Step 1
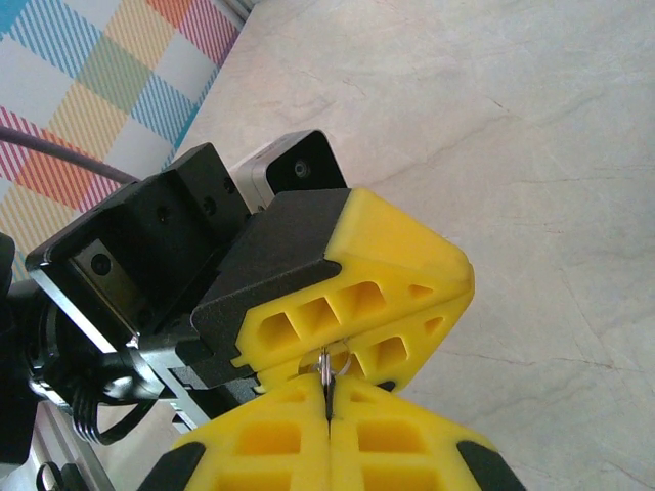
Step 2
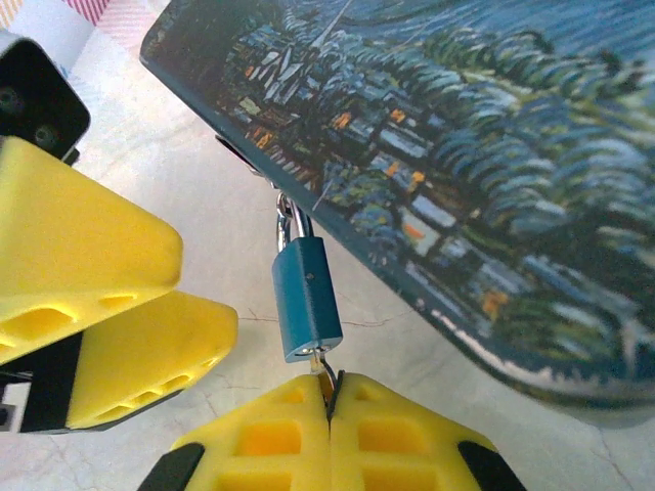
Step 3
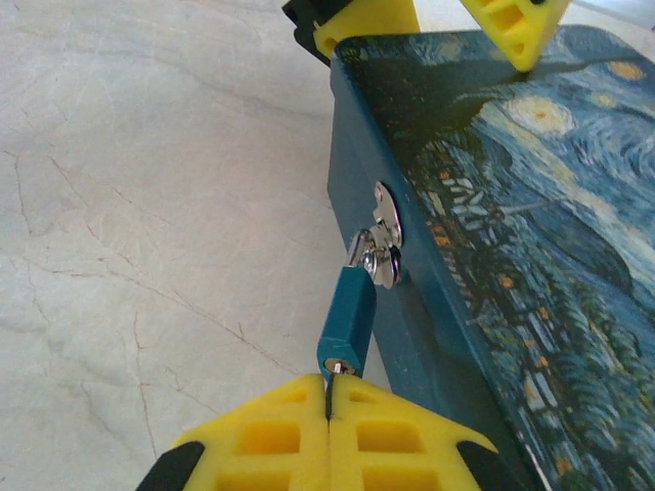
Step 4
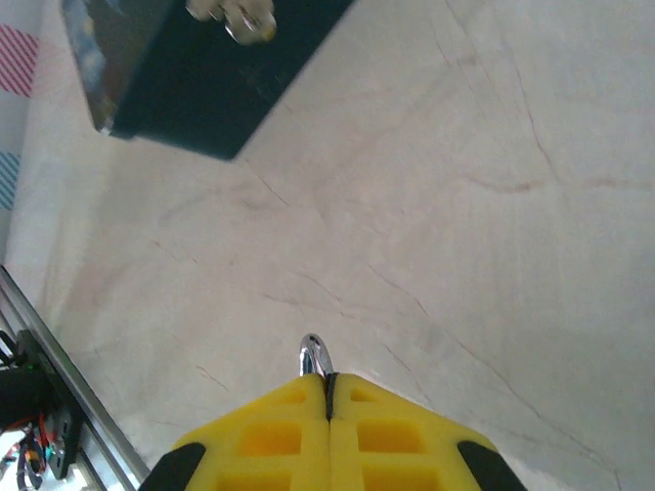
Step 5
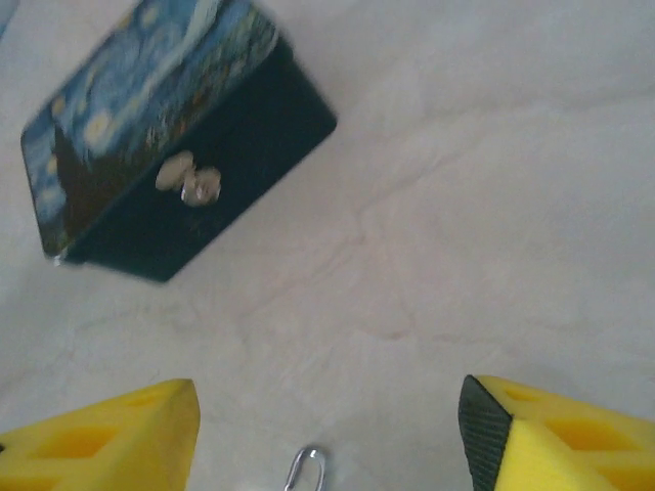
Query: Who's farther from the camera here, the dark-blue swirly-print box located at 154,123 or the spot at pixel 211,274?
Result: The spot at pixel 211,274.
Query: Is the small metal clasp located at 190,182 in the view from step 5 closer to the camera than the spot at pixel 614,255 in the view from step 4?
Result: No.
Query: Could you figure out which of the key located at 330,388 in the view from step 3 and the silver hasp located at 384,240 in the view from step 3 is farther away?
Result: The silver hasp.
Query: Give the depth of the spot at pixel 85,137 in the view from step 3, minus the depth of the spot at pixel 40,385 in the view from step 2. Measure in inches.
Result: 4.7 in.
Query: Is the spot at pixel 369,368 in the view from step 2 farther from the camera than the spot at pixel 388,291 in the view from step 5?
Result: No.
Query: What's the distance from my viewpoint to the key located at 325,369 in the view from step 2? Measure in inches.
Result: ~3.6 in.
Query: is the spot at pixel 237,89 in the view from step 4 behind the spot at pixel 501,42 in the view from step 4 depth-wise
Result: Yes.
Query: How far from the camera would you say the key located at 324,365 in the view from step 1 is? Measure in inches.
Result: ~3.7 in.
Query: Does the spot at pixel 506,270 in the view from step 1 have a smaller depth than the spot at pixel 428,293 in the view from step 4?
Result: No.
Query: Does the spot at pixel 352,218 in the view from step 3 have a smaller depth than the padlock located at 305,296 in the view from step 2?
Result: No.
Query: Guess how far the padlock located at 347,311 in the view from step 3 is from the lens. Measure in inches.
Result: ~3.9 in.
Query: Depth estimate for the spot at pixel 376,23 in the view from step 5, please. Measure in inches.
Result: ~10.3 in.
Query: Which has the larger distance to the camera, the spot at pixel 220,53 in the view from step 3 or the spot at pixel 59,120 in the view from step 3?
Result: The spot at pixel 220,53 in the view from step 3.
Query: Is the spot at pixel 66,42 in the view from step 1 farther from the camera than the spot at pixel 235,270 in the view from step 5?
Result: Yes.
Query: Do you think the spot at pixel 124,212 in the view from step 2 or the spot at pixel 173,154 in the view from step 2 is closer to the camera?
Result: The spot at pixel 124,212 in the view from step 2.
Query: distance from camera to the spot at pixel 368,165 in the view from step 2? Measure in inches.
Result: ~2.5 in.
